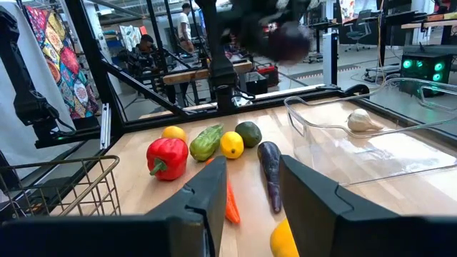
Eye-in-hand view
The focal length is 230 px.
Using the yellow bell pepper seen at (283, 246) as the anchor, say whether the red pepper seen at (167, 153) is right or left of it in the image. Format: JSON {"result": "left"}
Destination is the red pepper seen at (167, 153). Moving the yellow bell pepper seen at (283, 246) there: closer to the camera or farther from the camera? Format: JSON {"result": "farther"}
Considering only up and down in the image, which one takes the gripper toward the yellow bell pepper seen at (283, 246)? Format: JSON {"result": "down"}
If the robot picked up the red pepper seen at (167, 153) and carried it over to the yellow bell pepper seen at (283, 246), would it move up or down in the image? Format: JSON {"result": "down"}
